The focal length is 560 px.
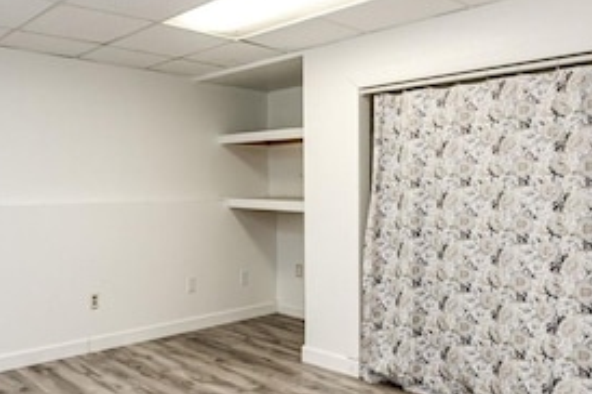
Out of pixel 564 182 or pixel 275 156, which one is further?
pixel 275 156

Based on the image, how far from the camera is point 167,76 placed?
4824 mm

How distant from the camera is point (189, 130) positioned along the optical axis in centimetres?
502

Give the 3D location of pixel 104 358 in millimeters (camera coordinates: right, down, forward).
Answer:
(-1473, 1232, 4030)

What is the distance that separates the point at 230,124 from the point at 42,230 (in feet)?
7.29

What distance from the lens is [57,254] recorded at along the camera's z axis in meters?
3.95

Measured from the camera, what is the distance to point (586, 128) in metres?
3.11

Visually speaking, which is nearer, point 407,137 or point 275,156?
point 407,137

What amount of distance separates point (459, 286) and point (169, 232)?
2384mm

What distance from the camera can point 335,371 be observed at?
406cm

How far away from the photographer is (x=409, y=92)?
12.4ft

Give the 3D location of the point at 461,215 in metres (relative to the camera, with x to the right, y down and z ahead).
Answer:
(0.92, 0.11, 3.54)

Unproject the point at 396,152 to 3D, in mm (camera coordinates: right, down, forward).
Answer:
(599, -284, 3820)

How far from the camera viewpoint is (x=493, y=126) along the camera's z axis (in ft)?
11.2

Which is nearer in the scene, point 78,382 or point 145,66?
point 78,382

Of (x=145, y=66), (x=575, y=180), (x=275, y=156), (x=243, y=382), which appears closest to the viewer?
(x=575, y=180)

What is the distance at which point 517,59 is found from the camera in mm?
3273

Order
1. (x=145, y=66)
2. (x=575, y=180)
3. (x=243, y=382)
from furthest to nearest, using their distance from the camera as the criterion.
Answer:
(x=145, y=66) > (x=243, y=382) > (x=575, y=180)

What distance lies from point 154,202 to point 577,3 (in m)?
3.17

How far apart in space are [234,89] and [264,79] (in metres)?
0.48

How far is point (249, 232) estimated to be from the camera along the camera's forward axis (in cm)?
551

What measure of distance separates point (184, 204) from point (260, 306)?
4.57 ft

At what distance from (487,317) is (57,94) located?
3.29 meters
